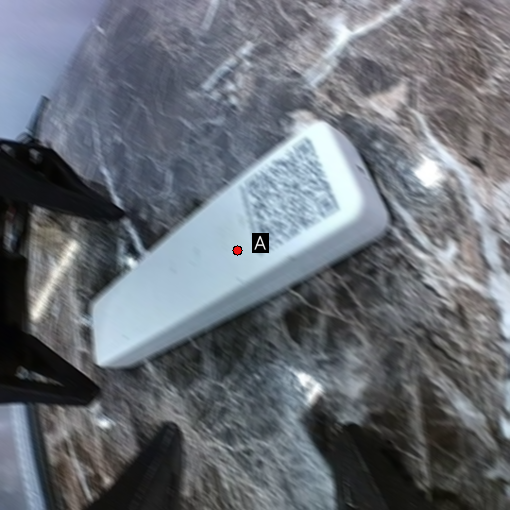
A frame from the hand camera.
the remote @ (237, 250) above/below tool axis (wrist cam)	Up by 4.1 cm.
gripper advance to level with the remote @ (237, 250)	3.9 cm.
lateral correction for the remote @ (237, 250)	Left by 0.7 cm.
